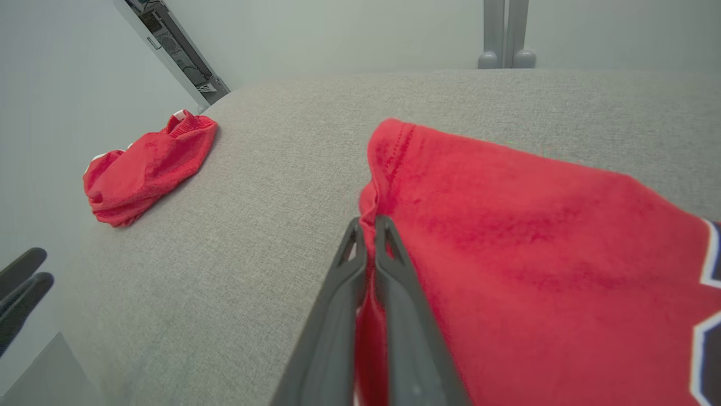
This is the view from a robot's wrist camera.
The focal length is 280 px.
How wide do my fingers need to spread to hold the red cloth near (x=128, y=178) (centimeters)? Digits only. 7.9
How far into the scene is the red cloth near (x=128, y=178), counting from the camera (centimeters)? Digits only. 34.8
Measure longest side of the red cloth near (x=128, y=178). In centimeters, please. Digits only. 18.8
